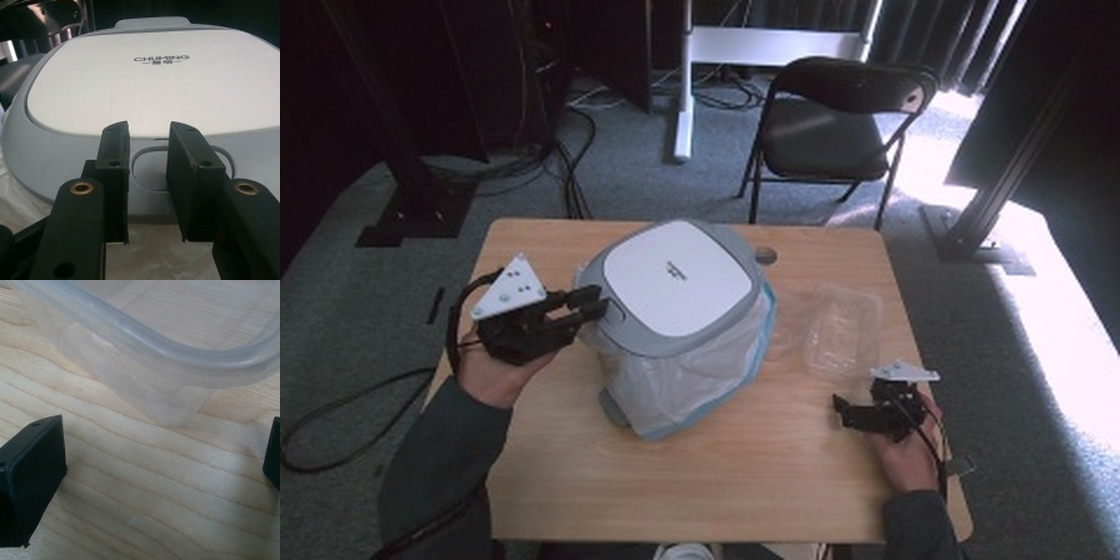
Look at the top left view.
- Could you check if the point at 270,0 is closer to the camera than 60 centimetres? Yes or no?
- No
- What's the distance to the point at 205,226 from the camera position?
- Looks like 7.9 centimetres.
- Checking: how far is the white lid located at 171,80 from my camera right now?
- About 16.7 centimetres from the camera.
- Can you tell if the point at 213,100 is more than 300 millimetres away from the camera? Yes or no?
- No
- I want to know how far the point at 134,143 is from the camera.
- The camera is 10.5 centimetres from the point at 134,143.
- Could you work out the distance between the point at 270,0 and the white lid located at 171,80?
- I get 126.5 centimetres.
